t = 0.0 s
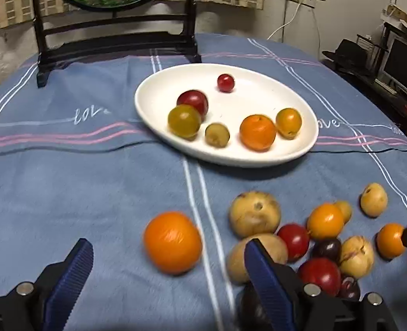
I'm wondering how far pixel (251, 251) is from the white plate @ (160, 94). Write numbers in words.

twenty-nine centimetres

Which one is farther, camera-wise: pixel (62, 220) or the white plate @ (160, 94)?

the white plate @ (160, 94)

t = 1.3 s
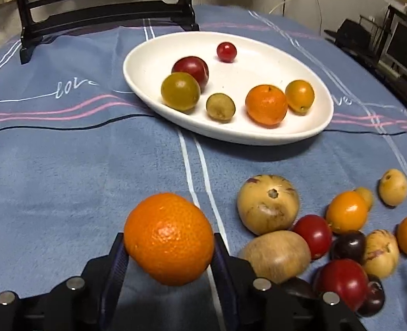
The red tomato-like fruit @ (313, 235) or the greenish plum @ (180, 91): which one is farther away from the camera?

the greenish plum

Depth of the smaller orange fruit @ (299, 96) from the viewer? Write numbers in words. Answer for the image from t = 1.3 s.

twenty-five centimetres

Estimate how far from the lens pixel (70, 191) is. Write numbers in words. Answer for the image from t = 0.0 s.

twenty-one centimetres

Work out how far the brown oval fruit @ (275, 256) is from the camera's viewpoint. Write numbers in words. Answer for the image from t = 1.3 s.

twelve centimetres

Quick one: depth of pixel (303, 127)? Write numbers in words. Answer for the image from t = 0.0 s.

thirty-one centimetres

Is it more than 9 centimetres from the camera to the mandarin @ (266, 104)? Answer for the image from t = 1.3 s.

yes

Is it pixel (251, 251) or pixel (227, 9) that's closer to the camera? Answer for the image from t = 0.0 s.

pixel (251, 251)

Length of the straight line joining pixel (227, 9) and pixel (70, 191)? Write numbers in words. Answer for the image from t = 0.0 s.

one hundred eighteen centimetres

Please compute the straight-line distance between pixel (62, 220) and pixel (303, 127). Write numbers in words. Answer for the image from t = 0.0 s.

thirty-one centimetres

